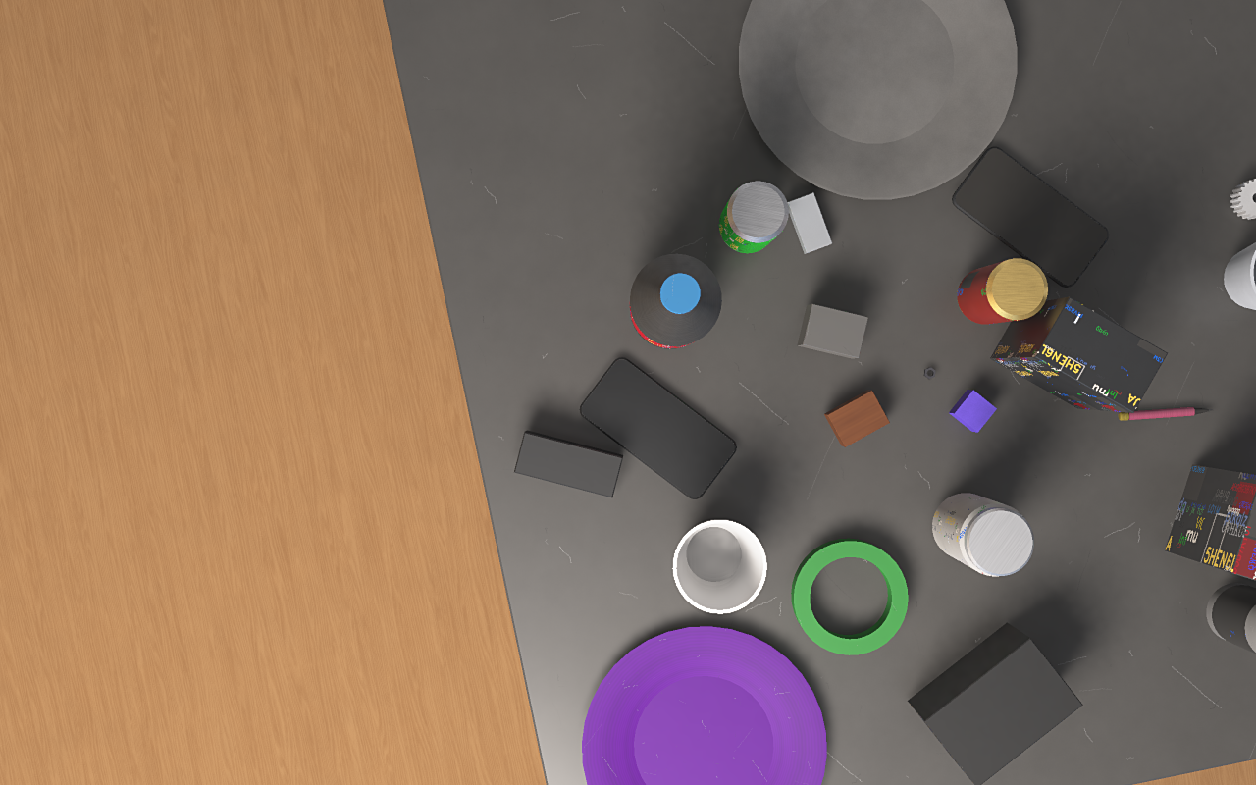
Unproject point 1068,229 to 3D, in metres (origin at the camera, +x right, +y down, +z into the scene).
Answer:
(0.410, -0.152, 1.539)

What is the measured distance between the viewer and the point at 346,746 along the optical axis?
2.398m

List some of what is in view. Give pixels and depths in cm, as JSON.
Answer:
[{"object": "block", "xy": [568, 463], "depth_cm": 150.8}, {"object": "phone", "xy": [1030, 217], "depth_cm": 153.8}]

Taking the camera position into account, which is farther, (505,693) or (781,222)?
(505,693)

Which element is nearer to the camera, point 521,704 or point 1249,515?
point 1249,515

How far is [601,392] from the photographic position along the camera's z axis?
154.0cm

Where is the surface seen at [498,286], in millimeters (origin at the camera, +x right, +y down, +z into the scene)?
(-121, -100, 1547)

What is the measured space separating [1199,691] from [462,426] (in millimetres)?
1168

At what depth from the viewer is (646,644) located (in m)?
1.535

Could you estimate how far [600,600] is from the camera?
5.089 feet

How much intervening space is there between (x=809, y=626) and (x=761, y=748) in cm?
12.6

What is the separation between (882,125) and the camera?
1.542 meters

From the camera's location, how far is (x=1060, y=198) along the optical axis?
1.538 m

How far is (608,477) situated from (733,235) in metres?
0.249

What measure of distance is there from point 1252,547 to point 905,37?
0.554 metres

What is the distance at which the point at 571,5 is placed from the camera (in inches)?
60.80

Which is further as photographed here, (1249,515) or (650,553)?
(650,553)

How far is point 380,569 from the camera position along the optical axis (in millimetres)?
2395
